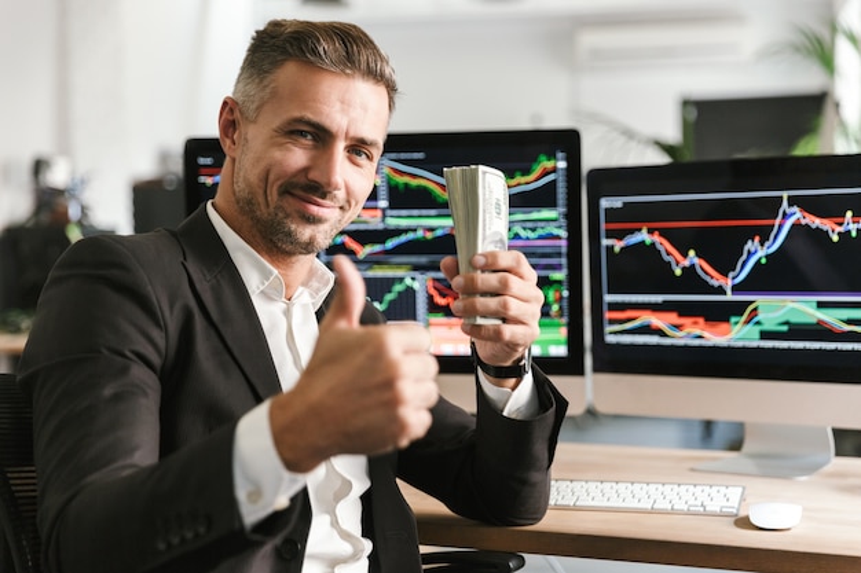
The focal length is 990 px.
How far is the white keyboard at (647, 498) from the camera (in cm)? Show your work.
Endpoints: (549, 493), (741, 501)
Physical span ≈ 28.8 cm
Span in the image = √((741 − 549)² + (501 − 493)²) = 192 px
Distance = focal length × physical span / span in the image = 990 × 28.8 / 192 = 148.5 cm
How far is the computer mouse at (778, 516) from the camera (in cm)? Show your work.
Endpoints: (748, 516), (802, 516)
Physical span ≈ 7.3 cm
Span in the image = 802 − 748 = 54 px
Distance = focal length × physical span / span in the image = 990 × 7.3 / 54 = 133.8 cm
